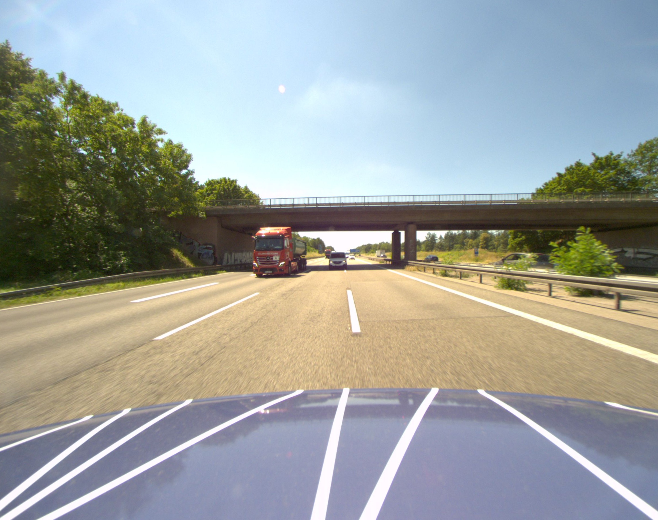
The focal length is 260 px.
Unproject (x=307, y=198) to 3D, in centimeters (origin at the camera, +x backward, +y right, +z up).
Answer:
(-2689, -205, 623)

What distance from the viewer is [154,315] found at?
26.2 ft

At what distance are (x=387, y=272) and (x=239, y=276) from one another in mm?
12172

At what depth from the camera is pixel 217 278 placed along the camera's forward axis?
67.5 ft

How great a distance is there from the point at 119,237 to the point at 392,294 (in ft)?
72.0

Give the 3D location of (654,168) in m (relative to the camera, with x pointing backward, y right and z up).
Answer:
(-35.62, 48.72, 13.58)

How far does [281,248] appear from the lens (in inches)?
752

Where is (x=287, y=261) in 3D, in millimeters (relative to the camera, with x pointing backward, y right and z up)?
(-19623, -2930, -118)

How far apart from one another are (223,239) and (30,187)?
1593cm

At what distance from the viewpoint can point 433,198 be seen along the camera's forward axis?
2478cm

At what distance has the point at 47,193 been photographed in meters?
17.1

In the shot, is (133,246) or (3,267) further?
(133,246)

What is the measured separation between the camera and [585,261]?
798 cm

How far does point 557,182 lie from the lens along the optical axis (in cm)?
4042

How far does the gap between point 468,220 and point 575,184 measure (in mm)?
30019

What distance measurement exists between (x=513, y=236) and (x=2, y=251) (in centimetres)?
6351

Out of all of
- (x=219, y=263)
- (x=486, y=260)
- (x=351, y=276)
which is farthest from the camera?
(x=486, y=260)

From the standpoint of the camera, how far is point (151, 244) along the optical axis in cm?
2298

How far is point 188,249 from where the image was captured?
99.1ft

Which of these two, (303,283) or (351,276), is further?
(351,276)

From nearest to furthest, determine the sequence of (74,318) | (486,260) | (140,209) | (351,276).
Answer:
(74,318) < (351,276) < (140,209) < (486,260)

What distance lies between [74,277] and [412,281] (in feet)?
67.7

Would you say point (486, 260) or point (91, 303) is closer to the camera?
point (91, 303)
